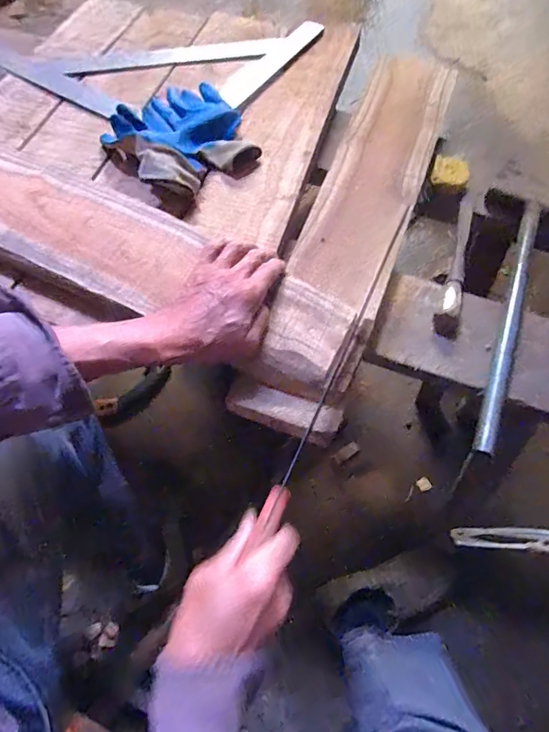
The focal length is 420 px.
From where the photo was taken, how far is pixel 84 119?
0.63 metres

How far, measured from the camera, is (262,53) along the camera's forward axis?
2.336ft

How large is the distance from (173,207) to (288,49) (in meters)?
0.39

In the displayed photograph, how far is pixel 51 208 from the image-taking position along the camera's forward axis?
0.51 m

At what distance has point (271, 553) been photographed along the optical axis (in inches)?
13.08

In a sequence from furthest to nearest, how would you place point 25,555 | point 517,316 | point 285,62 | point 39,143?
point 285,62, point 39,143, point 517,316, point 25,555

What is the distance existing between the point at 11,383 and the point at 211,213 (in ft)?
1.12

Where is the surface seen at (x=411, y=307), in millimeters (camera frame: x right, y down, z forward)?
(175, -75, 541)

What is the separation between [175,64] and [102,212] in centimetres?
35.8

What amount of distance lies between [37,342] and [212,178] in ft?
1.19

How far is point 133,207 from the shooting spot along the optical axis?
50.8 cm

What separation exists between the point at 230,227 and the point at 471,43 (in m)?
1.73

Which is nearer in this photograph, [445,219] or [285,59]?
[445,219]

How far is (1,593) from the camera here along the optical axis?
0.44m

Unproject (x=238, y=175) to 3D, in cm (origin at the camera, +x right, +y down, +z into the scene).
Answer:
(-5.0, -26.5, 58.9)

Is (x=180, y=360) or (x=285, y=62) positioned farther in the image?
(x=285, y=62)

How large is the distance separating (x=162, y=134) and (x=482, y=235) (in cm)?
47.7

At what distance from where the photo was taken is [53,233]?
495 mm

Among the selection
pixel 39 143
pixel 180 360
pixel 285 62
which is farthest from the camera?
pixel 285 62

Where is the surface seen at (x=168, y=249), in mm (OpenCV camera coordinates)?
(-122, -134, 485)

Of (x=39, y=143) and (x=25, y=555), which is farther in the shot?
(x=39, y=143)

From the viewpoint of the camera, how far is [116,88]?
2.228 feet

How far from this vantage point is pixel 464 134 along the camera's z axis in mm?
1384
